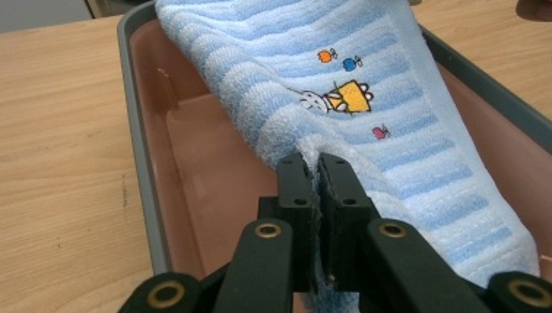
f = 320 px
point (327, 246) distance from viewpoint: 8.5 cm
distance from point (67, 266) to point (211, 163): 11.3 cm
Euclidean point (395, 47)–point (327, 246): 15.5 cm
lens-to-point (348, 303) distance: 8.9 cm
estimated 3D distance, point (348, 303) to point (107, 127): 25.6 cm
point (34, 247) camera depth: 20.2 cm
